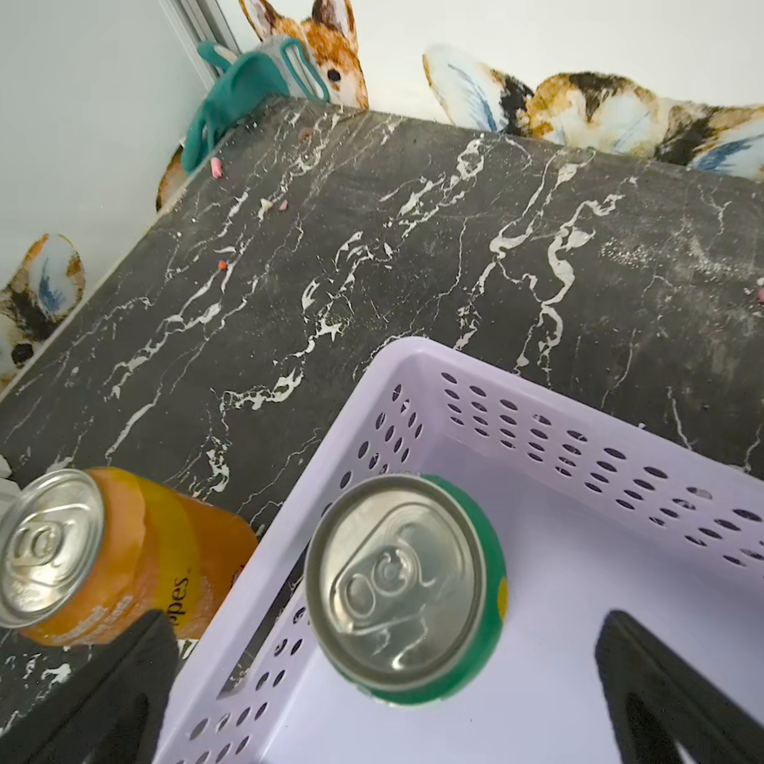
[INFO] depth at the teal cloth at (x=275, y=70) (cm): 45.6
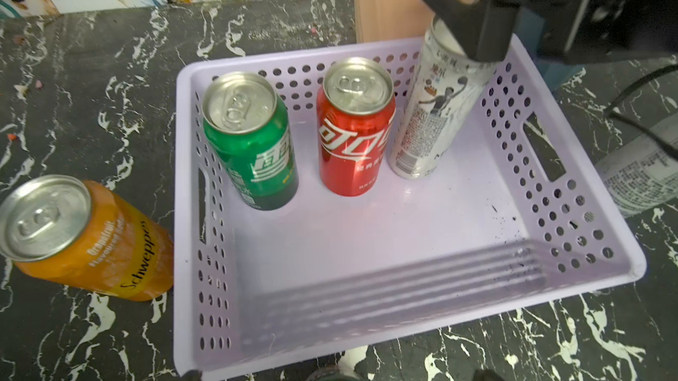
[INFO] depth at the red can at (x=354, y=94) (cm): 21.0
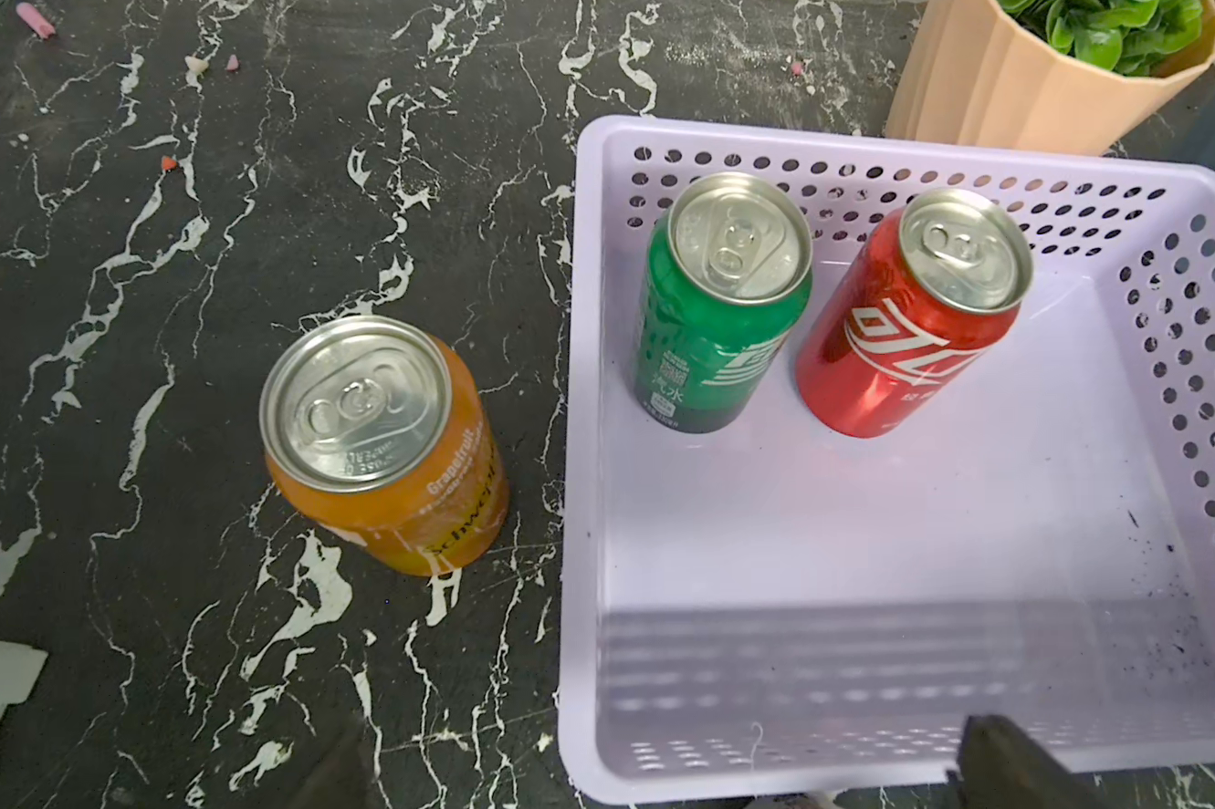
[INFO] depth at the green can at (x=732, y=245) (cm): 22.1
